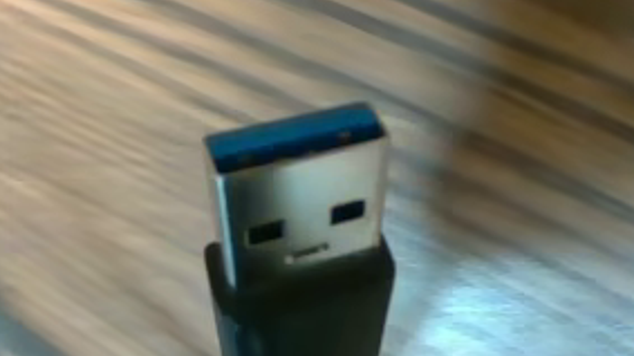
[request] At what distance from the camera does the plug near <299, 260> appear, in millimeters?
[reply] About 75 millimeters.
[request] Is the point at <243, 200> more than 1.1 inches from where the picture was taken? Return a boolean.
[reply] true
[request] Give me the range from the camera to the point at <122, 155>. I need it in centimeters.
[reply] 13.7 centimeters.
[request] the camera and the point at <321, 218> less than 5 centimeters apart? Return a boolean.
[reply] false
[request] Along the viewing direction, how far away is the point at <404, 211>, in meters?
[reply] The depth is 0.117 meters.
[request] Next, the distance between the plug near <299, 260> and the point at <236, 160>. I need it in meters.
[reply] Straight line: 0.014 meters.
